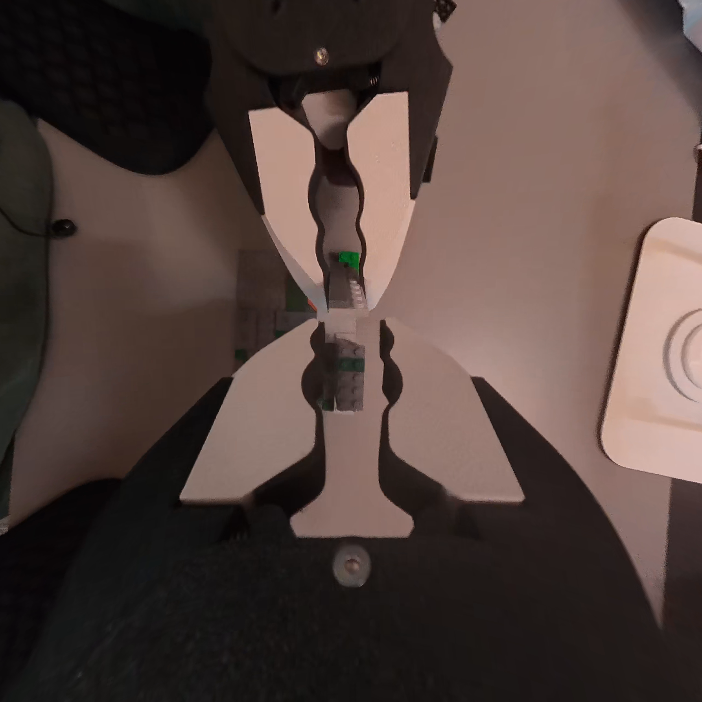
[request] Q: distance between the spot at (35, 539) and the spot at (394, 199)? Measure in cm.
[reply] 33.9 centimeters.
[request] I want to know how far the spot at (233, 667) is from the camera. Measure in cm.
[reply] 4.1 centimeters.
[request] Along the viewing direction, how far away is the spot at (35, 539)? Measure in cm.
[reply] 23.7 centimeters.
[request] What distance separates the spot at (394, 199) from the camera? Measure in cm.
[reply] 13.9 centimeters.
